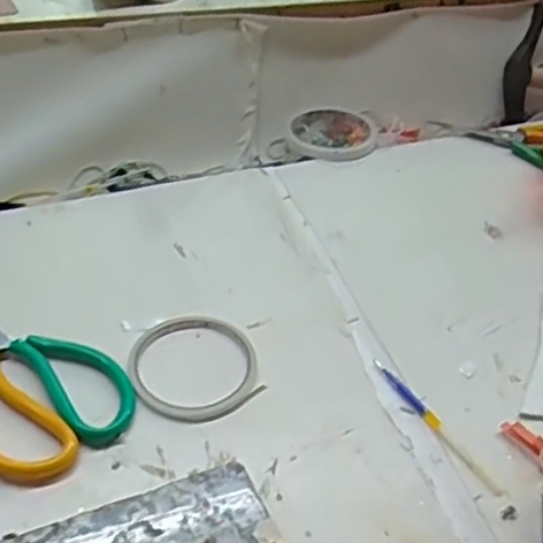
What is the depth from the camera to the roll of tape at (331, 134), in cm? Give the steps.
Edge pixels: (288, 128), (377, 140)
Physical span across the view ≈ 8.8 cm
Apparent span = √((377 - 288)² + (140 - 128)²) = 90 px
Focal length ≈ 760 px
Distance = focal length × physical span / apparent span = 760 × 8.8 / 90 = 74.3 cm
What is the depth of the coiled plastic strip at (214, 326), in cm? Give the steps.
Edge pixels: (127, 368), (257, 368)
Physical span across the view ≈ 8.9 cm
Apparent span = 257 - 127 = 130 px
Distance = focal length × physical span / apparent span = 760 × 8.9 / 130 = 52.0 cm
